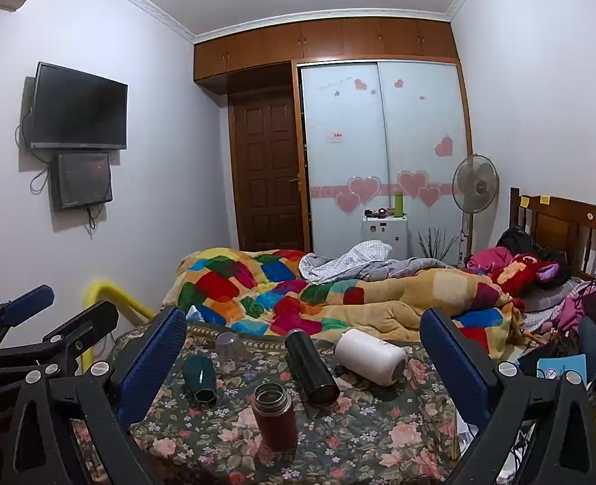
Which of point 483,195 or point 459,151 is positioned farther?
point 459,151

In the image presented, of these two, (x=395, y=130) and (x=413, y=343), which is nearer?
(x=413, y=343)

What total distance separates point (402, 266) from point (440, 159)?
5.141ft

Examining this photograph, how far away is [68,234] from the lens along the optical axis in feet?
3.478

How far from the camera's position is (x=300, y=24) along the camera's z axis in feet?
6.411

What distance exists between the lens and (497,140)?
151.8 centimetres

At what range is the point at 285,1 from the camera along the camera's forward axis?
1.654 metres

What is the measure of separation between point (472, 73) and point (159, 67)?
2.565 meters

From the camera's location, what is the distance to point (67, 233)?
1.057 meters

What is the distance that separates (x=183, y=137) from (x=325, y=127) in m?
1.260

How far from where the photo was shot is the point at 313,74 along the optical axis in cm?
212.3

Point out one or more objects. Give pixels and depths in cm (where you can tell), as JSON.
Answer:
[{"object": "teal cup", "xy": [199, 378], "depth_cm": 47.1}, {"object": "black tumbler", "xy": [311, 368], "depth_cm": 48.2}, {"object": "clear glass", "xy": [228, 346]}, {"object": "white cup", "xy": [370, 356], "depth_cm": 47.5}, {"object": "wooden headboard", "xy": [587, 227]}]

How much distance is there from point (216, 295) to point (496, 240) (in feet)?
6.420

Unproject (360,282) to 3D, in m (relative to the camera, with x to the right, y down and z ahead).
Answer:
(0.238, 0.155, 1.037)

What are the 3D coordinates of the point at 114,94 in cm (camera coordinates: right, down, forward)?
(-110.2, -86.7, 121.3)

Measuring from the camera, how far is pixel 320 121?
221.8 cm

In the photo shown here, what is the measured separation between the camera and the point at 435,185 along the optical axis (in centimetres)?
214.6

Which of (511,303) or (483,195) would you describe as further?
(483,195)
